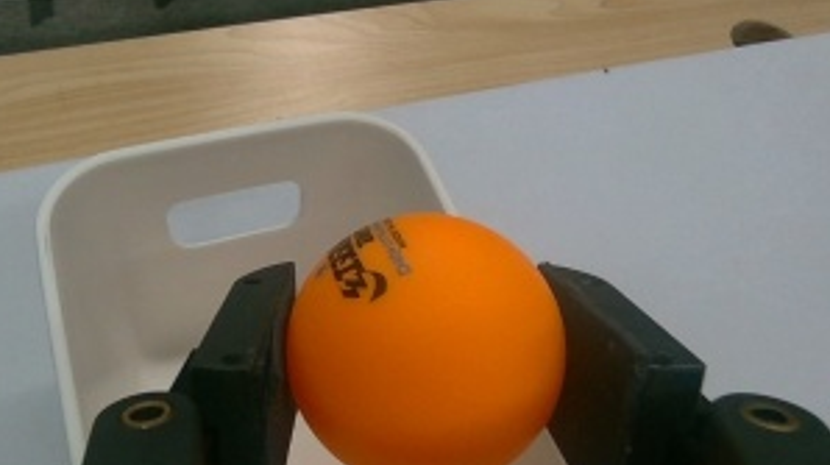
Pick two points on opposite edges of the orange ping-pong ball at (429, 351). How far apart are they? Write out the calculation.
Real size ≈ 4.1 cm
Edges: (309, 425), (544, 282)
Size in pixels = √((544 - 309)² + (425 - 282)²) = 275 px
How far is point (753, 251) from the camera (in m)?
0.283
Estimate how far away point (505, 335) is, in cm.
8.2
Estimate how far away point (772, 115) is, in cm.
33.1
